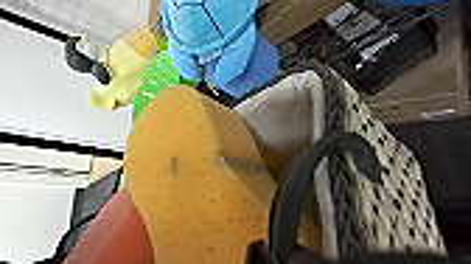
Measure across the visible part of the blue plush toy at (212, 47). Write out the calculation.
Real size: about 15.7 cm
Opposite edges: (169, 47), (270, 47)
Size in pixels = 270 - 169 = 101 px
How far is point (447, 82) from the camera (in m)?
0.416
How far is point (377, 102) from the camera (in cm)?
49.2
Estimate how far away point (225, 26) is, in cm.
33.5
